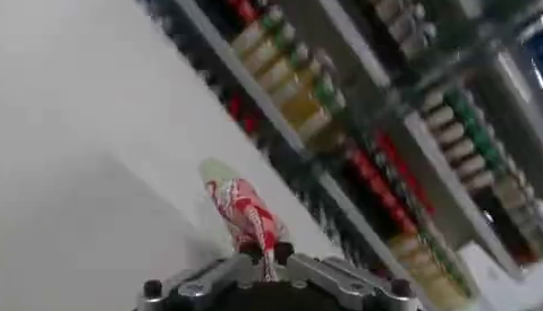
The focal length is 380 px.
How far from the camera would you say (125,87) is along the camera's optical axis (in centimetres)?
35.3

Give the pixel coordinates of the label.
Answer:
[242, 207]

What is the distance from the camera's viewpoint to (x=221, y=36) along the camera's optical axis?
1.197 meters

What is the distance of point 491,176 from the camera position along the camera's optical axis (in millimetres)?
1425

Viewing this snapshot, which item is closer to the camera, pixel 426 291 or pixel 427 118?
pixel 427 118

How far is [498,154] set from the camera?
141.0 cm

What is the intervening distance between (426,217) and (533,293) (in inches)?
53.89

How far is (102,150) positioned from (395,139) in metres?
1.497

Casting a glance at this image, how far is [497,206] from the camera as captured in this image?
1489 millimetres

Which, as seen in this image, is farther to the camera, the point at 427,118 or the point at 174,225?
the point at 427,118

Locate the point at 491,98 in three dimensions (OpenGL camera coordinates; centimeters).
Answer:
(83.8, 21.7, -149.4)

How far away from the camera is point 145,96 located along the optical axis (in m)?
0.379

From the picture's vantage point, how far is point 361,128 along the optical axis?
4.006ft

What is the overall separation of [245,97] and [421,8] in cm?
67.3

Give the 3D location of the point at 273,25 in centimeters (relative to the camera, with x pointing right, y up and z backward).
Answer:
(0.5, 42.5, -122.4)

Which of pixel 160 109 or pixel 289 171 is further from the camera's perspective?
pixel 289 171

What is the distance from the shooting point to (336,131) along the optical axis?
1281mm

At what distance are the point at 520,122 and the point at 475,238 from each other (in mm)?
678
